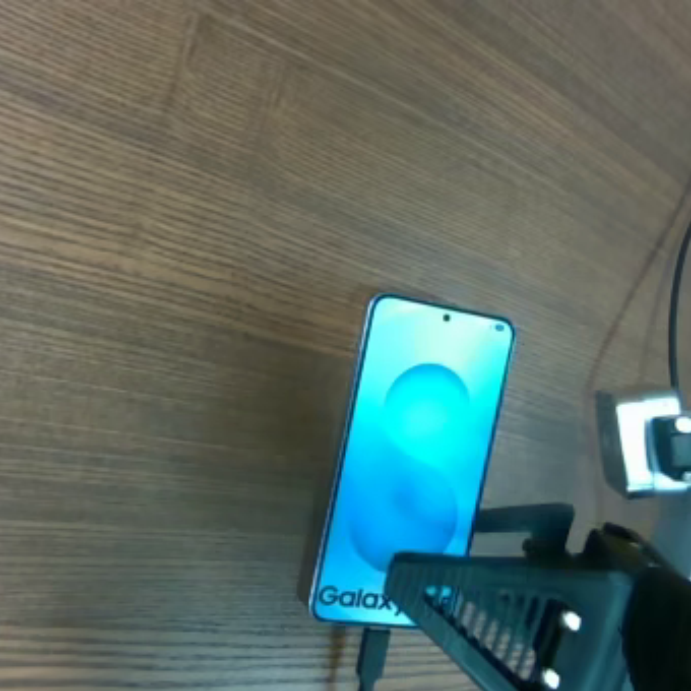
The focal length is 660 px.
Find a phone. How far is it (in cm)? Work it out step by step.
Pixel: (437, 348)
Endpoints: (376, 625), (445, 307)
Span in the image = sqrt((445 - 376)^2 + (625 - 307)^2) = 325 px
Actual span: about 14.8 cm
Distance = focal length * actual span / span in the image = 660 * 14.8 / 325 = 30.1 cm
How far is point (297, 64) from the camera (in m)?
0.25
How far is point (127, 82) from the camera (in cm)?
21.8
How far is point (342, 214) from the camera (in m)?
0.27
